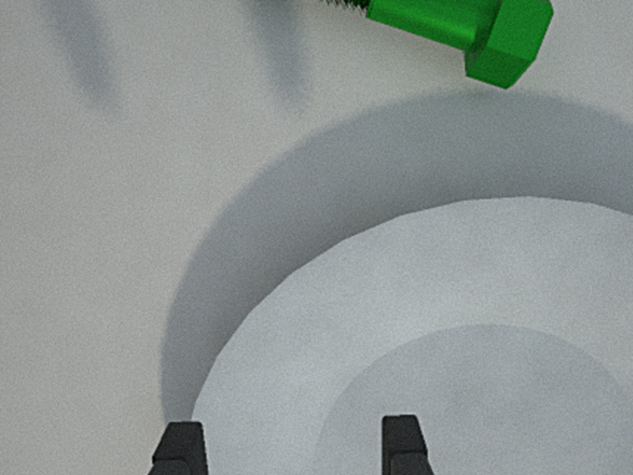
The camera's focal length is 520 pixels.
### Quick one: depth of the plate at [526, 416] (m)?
~0.197 m

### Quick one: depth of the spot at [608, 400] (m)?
~0.194 m

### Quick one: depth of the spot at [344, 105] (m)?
~0.178 m

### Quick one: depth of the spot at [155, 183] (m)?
~0.185 m

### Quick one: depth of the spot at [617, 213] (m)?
~0.163 m

